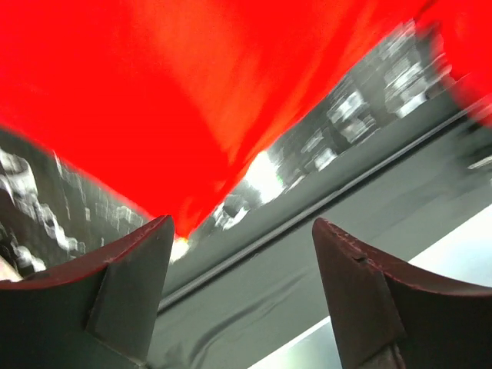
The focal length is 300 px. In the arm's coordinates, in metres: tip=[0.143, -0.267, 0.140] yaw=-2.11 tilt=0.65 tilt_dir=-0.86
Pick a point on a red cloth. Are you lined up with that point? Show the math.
Red cloth: pixel (159, 96)
Spot straight below the gripper: (211, 174)
Gap right in the picture: about -0.041 m
Gap up in the picture: about 0.066 m
Picture right, in the arm's axes = (cos(yaw), sin(yaw)) = (cos(-2.11), sin(-2.11)) = (-0.513, -0.858)
Picture up, in the arm's axes = (-sin(yaw), cos(yaw)) = (0.858, -0.513)
Move = gap right * picture right + gap up * picture up = -0.041 * (-0.513, -0.858) + 0.066 * (0.858, -0.513) = (0.078, 0.001) m
New position = tip + move = (0.143, -0.267) + (0.078, 0.001) = (0.221, -0.266) m
Distance to move = sqrt(0.078^2 + 0.001^2) = 0.078 m
Lined up (within 0.02 m)? 0.078 >= 0.02, so no
